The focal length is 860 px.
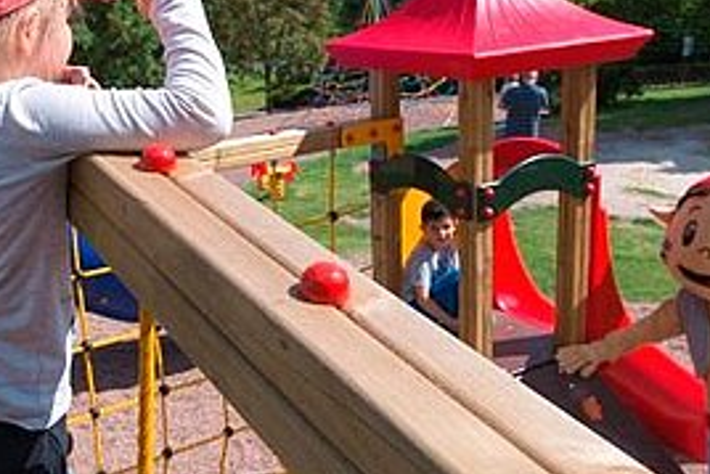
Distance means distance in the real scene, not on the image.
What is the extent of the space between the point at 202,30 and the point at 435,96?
20238 mm

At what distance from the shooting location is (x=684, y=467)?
394 cm

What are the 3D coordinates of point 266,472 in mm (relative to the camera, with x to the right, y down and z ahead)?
(-417, 1151, 4463)

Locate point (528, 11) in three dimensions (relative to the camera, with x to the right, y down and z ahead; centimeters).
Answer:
(70, -90, 333)

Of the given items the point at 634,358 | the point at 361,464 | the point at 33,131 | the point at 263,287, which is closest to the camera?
the point at 361,464

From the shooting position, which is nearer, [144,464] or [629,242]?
[144,464]

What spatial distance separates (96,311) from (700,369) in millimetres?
4201

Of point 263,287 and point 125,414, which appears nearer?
point 263,287

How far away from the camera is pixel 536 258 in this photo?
23.4ft

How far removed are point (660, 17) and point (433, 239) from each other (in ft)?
65.7

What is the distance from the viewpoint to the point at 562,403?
388 cm

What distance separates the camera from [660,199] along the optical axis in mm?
8777

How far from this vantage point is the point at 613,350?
3512mm

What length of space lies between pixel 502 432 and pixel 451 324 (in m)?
3.47

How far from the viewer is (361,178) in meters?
10.2

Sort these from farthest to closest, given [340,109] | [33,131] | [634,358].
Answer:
[340,109], [634,358], [33,131]

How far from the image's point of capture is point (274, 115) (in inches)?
830

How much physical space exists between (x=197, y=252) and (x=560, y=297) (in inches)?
129

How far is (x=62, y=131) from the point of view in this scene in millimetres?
1205

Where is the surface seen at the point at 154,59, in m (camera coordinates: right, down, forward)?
(-5.94, -5.40, 26.52)

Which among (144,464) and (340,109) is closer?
(144,464)

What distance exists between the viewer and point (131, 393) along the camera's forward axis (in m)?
5.54

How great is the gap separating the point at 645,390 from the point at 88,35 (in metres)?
24.0
